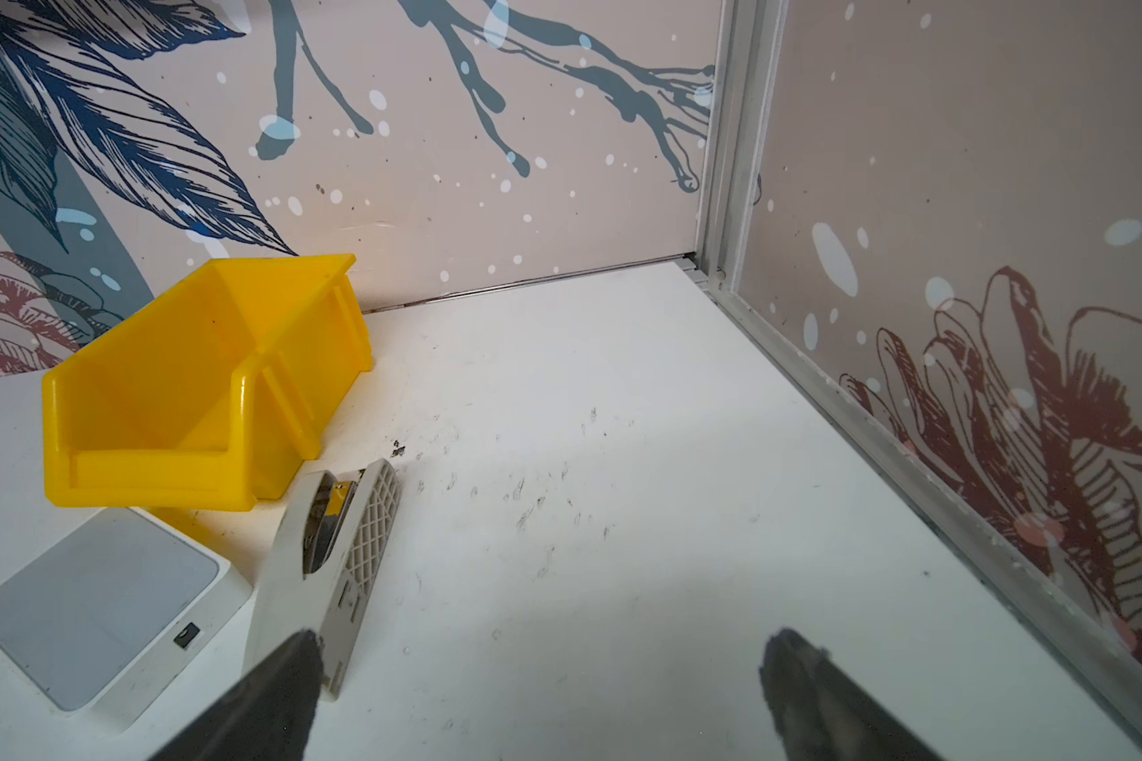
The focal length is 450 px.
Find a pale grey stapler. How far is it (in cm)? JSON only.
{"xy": [334, 556], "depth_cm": 20.1}
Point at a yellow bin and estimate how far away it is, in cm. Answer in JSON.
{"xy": [202, 388], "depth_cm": 33.4}
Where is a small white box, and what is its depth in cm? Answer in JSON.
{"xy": [99, 610], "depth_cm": 20.0}
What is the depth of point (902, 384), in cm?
31.2
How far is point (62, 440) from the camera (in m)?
0.246
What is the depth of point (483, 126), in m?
0.409
